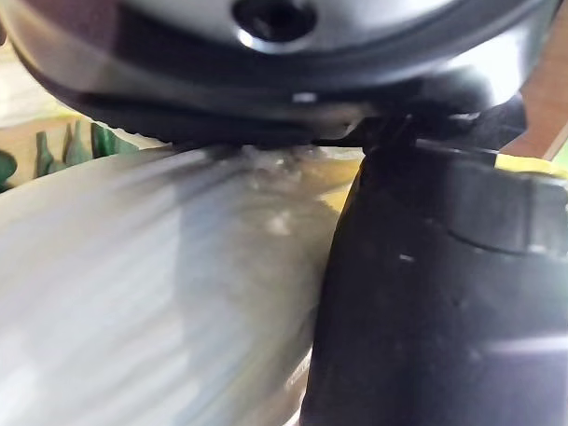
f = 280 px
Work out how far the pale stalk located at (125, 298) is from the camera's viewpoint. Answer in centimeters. 6.1 centimeters.
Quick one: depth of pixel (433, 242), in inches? 1.7 inches.
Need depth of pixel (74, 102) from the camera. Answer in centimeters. 7.7 centimeters.
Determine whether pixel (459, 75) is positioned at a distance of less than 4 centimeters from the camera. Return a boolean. False
